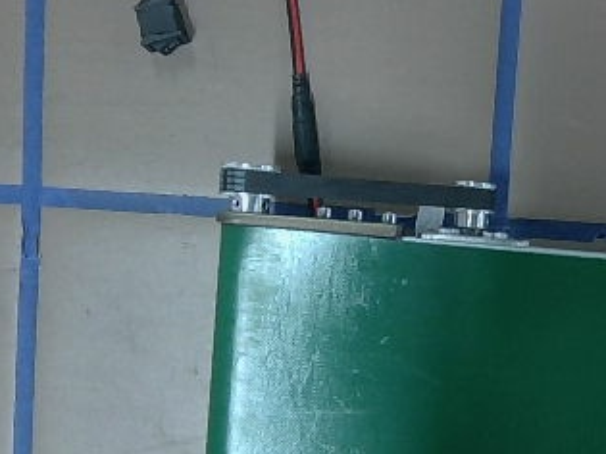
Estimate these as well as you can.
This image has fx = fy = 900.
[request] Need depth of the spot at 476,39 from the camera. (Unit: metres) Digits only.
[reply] 0.448
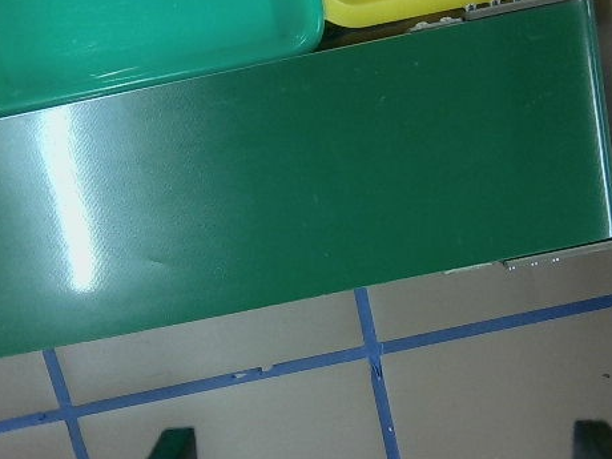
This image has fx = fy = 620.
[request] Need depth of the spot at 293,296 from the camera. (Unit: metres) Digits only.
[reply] 0.401
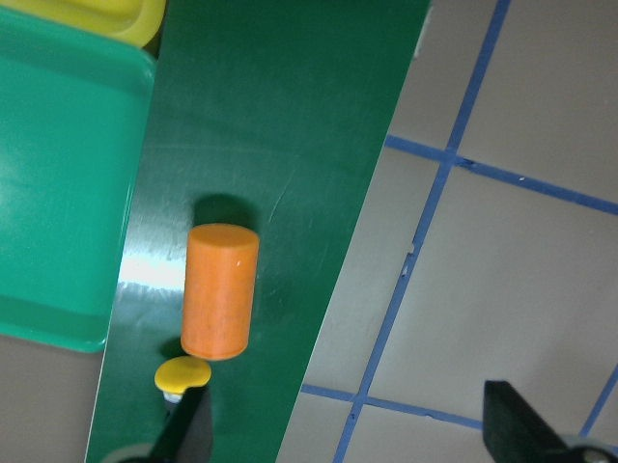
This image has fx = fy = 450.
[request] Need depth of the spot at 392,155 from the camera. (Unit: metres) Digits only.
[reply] 0.372
